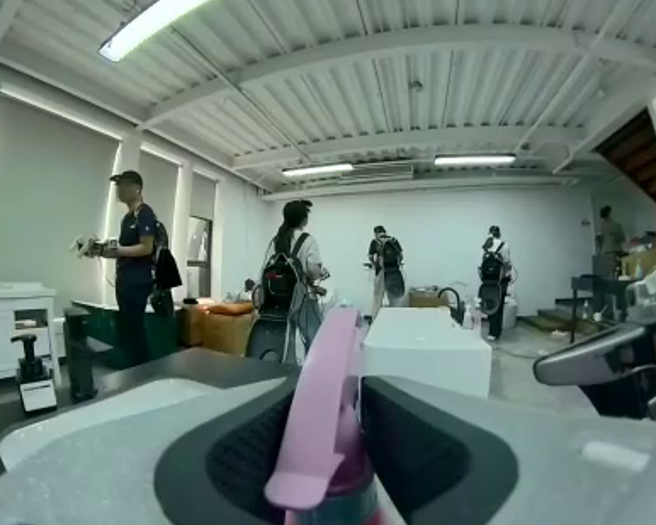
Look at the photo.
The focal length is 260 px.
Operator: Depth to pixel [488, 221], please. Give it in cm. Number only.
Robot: 427.0
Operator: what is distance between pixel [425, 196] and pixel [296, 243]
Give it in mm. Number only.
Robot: 3607
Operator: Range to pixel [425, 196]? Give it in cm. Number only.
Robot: 454.9
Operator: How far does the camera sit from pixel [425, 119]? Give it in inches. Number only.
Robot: 119.7
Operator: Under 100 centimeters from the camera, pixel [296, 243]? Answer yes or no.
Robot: no
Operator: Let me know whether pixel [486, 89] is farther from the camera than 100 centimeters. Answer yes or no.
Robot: yes
